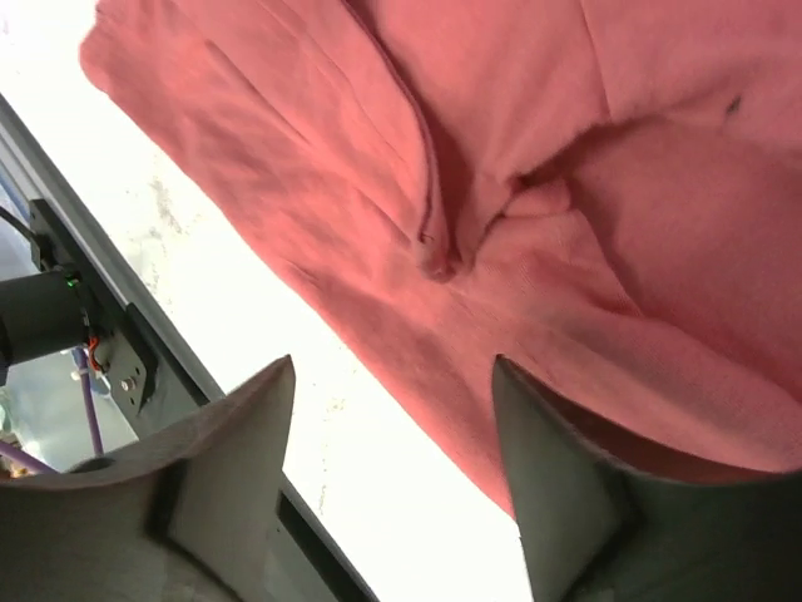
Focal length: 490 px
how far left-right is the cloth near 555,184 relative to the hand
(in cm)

right by 4.7 centimetres

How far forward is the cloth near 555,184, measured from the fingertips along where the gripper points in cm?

3.5 centimetres

